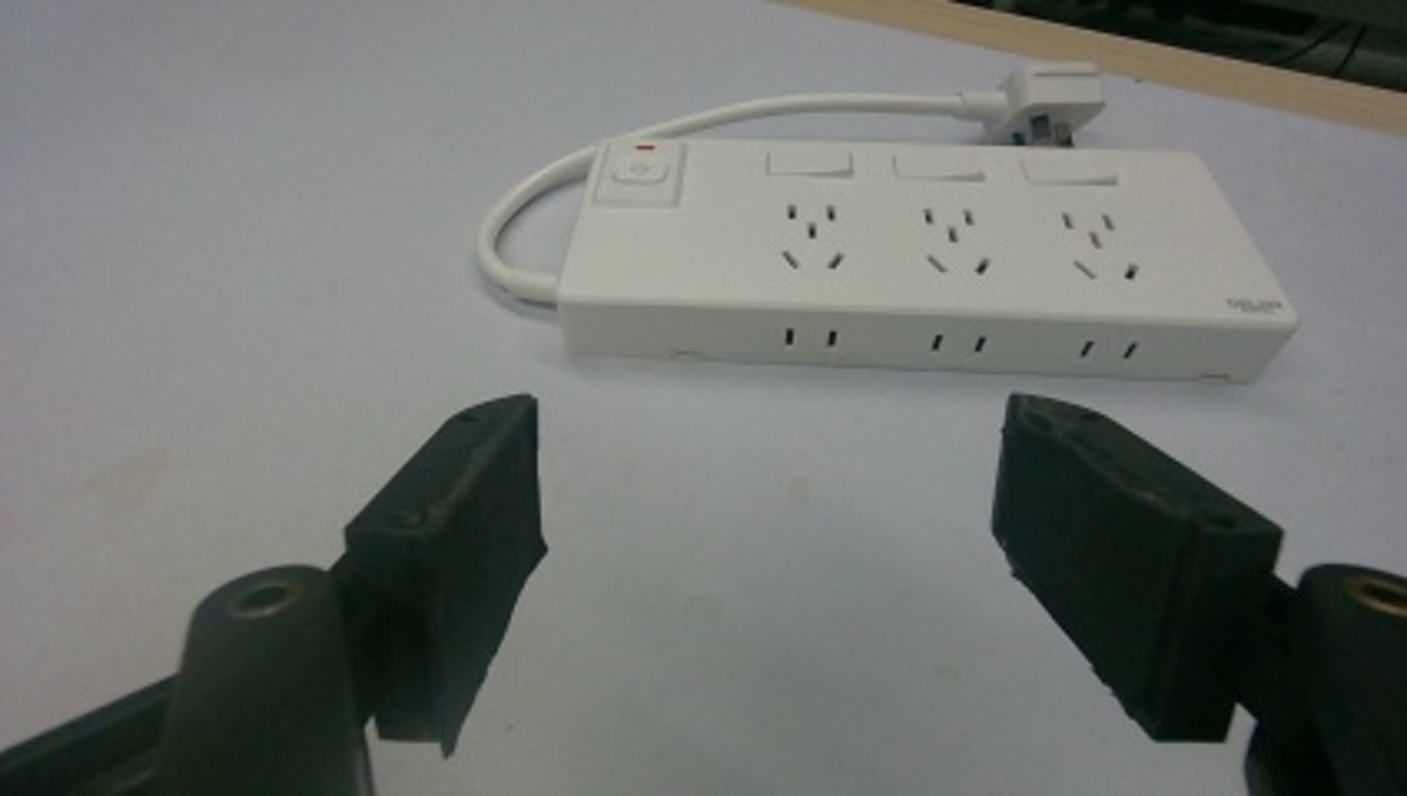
real length of the white power strip?
25.1 centimeters.
What is the Euclidean distance between the plug at (1050,94) and the white power strip at (930,253)?
9.9 centimeters.
Could you check which is nearer to the camera, the white power strip or the plug?
The white power strip.
